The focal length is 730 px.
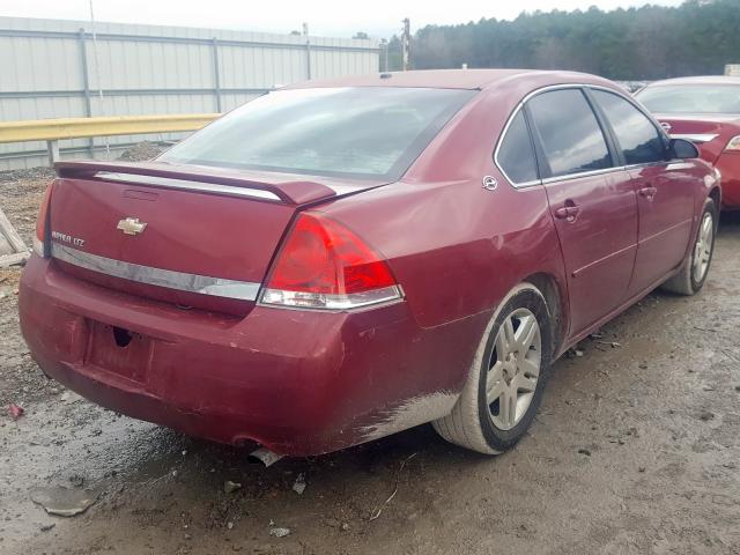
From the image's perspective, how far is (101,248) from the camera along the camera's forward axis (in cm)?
258

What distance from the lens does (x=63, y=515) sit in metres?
2.64

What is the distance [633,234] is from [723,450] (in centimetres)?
123

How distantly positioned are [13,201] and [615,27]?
203 feet

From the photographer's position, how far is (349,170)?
9.21 ft

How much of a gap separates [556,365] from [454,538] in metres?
1.77

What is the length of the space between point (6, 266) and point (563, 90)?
420 centimetres

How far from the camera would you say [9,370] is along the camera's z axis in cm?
382

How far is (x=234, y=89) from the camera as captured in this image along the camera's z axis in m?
16.5

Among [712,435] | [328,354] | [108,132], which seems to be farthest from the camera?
[108,132]

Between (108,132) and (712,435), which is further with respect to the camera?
(108,132)

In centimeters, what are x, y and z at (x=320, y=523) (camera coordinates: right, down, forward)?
(-18, 88, 259)

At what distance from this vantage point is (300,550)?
2443 millimetres

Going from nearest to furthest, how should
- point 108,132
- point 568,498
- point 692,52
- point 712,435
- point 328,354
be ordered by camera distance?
point 328,354
point 568,498
point 712,435
point 108,132
point 692,52

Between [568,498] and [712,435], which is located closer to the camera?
[568,498]

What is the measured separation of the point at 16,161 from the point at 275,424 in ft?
37.5

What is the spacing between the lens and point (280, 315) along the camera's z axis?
7.30ft

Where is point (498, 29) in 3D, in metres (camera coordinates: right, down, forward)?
(10.71, -20.60, 60.44)

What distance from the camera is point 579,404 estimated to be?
3562 millimetres

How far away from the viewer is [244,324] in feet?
7.38

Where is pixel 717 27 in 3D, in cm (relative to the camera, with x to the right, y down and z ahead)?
(2570, -1851, 5381)

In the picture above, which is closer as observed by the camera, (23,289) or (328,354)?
(328,354)

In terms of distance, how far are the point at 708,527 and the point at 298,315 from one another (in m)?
1.64
